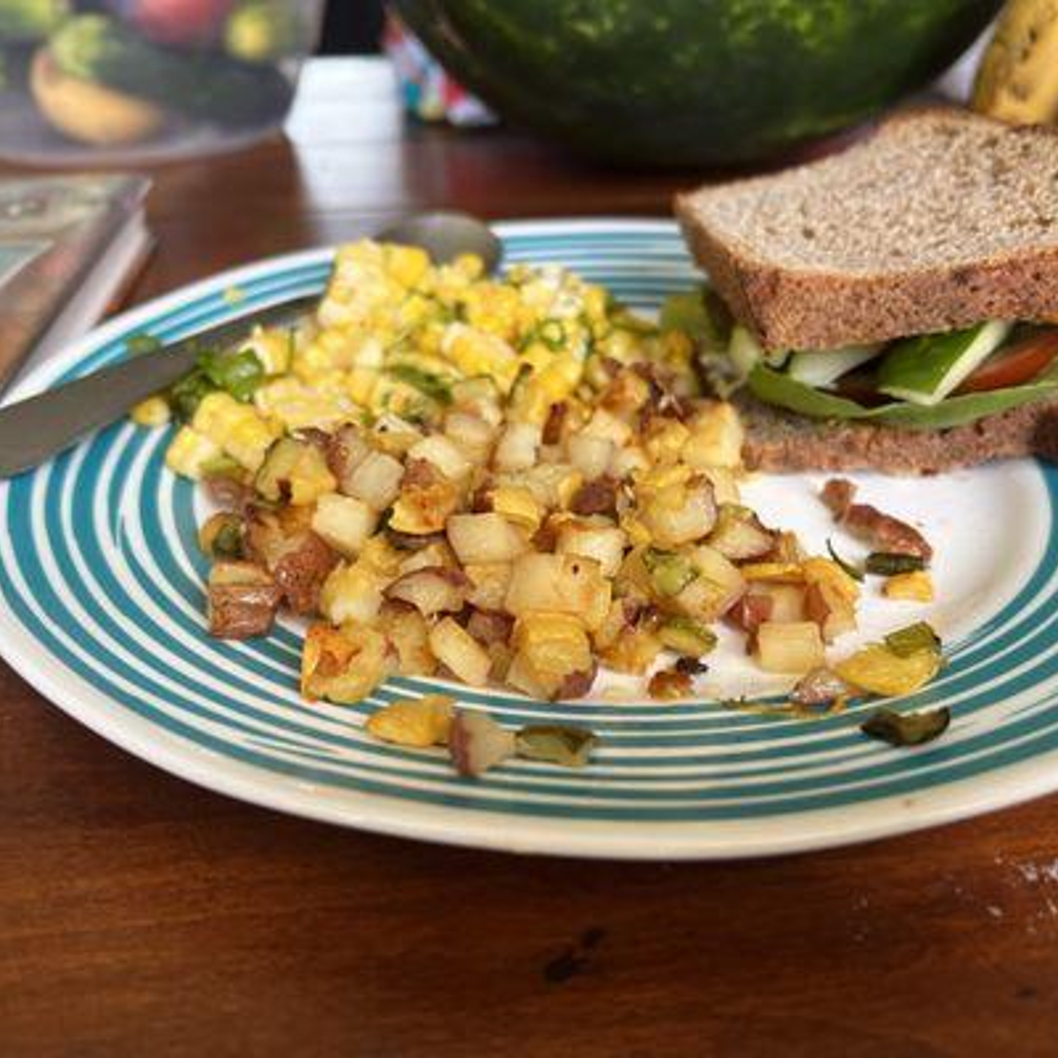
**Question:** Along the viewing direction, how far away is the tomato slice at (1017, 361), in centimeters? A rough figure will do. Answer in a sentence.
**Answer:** The depth is 47 centimetres.

